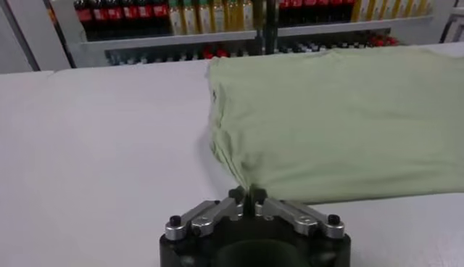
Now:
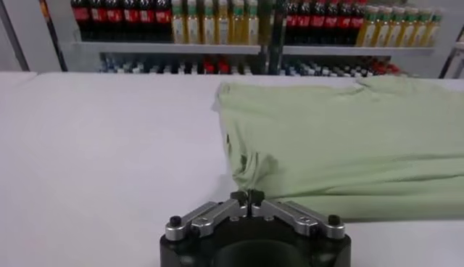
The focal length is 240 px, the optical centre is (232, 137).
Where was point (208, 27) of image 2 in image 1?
[204, 17]
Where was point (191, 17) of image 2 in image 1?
[187, 8]
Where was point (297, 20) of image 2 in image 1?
[290, 1]
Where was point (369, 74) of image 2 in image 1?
[367, 49]
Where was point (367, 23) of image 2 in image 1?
out of view
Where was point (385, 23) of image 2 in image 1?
out of view
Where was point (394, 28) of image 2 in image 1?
out of view
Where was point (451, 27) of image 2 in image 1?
out of view
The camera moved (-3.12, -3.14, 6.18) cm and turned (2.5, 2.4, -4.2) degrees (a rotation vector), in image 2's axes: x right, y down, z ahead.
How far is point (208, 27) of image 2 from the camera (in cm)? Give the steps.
Match in image 1: (204, 17)
Lens distortion: small
Corrected for the turn = (204, 17) rotated by (-2.5, -2.4, 4.2) degrees = (203, 27)
Disparity in x = 203 - 208 = -5 px, too small to triangulate
Depth by eye ≈ 114.1 cm
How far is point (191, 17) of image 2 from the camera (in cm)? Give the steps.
Match in image 1: (187, 8)
Lens distortion: small
Corrected for the turn = (187, 8) rotated by (-2.5, -2.4, 4.2) degrees = (187, 17)
Disparity in x = 187 - 191 = -4 px, too small to triangulate
Depth by eye ≈ 111.4 cm
